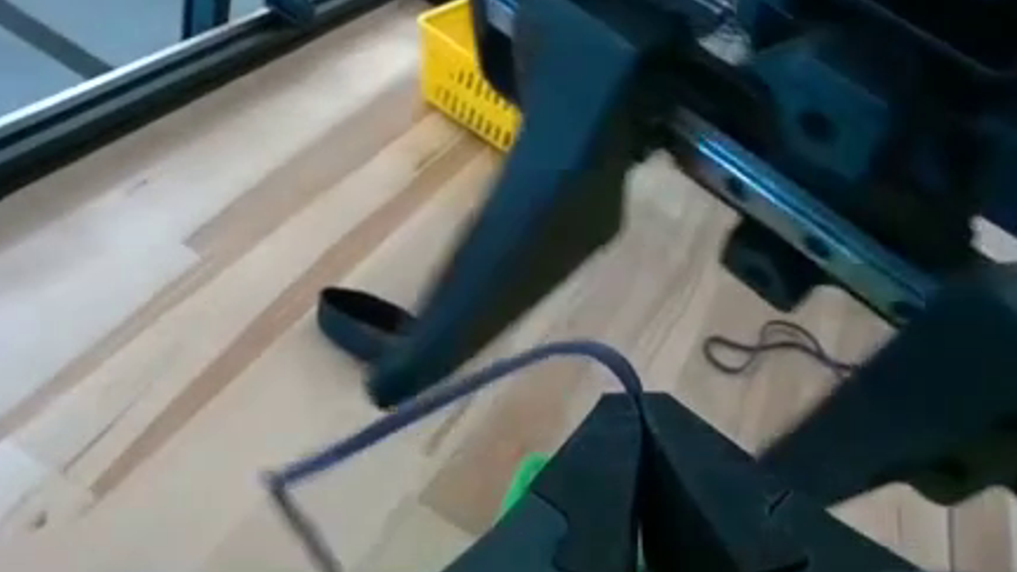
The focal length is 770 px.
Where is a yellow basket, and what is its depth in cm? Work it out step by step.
Location: (460, 92)
Endpoints: (429, 10), (487, 141)
Apparent size = √((487 − 429)² + (141 − 10)²) = 143 px
Actual size ≈ 9.0 cm
Depth = focal length × actual size ÷ apparent size = 770 × 9.0 ÷ 143 = 48.5 cm
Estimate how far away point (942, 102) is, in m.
0.13
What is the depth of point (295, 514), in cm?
30.2
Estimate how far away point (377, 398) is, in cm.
13.2
